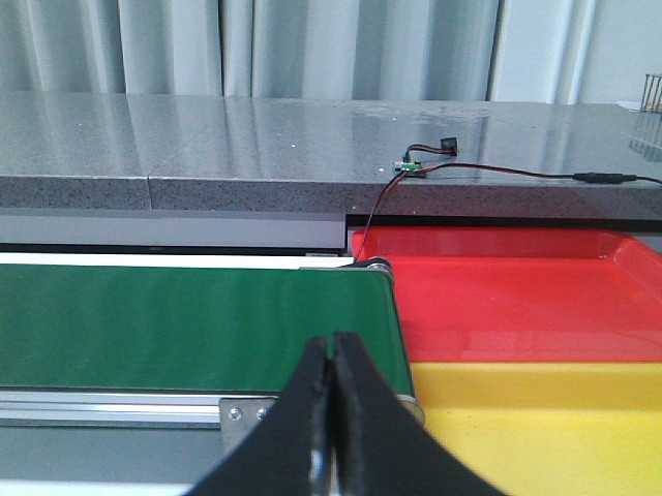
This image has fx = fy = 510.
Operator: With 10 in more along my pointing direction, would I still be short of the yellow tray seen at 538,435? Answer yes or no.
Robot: No
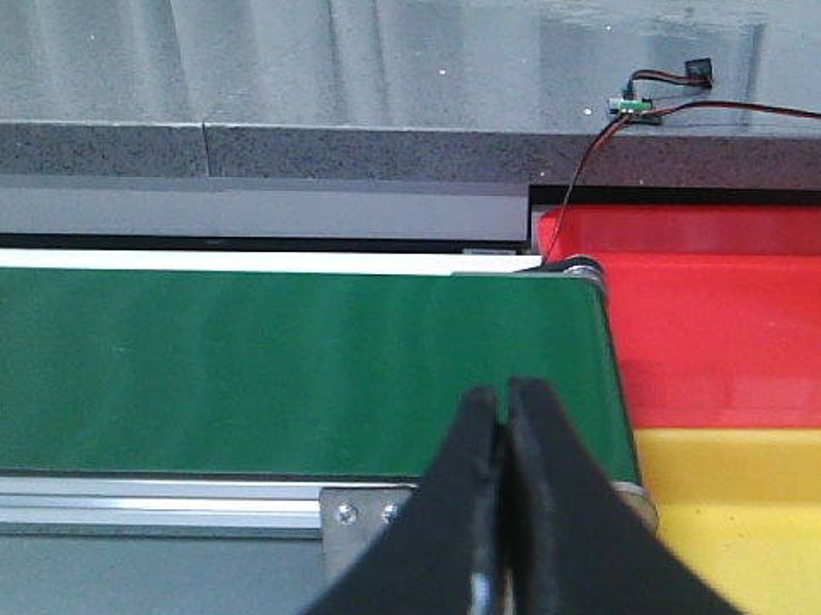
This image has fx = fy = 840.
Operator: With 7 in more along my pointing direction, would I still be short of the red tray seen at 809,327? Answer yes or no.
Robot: Yes
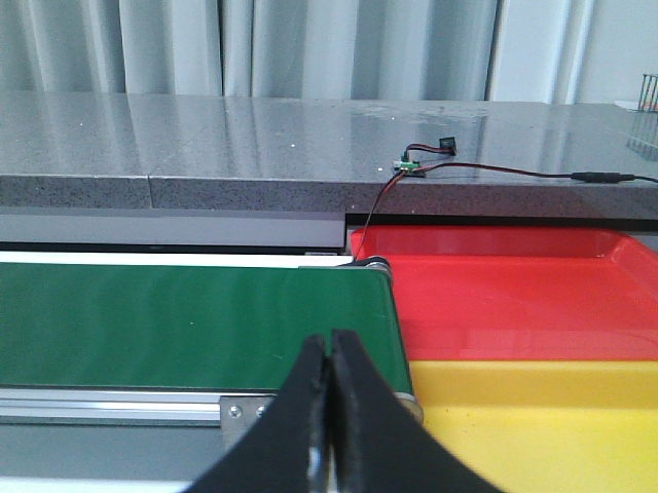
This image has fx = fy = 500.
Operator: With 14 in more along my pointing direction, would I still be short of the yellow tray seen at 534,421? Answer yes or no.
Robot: No
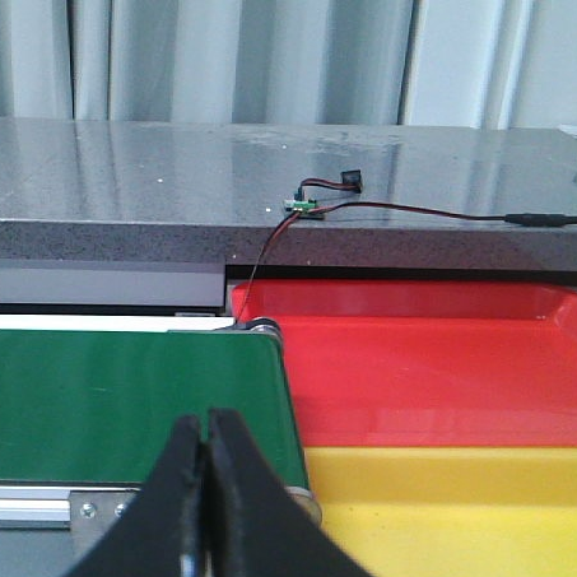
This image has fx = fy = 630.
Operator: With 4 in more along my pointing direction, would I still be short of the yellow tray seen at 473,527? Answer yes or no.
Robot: Yes
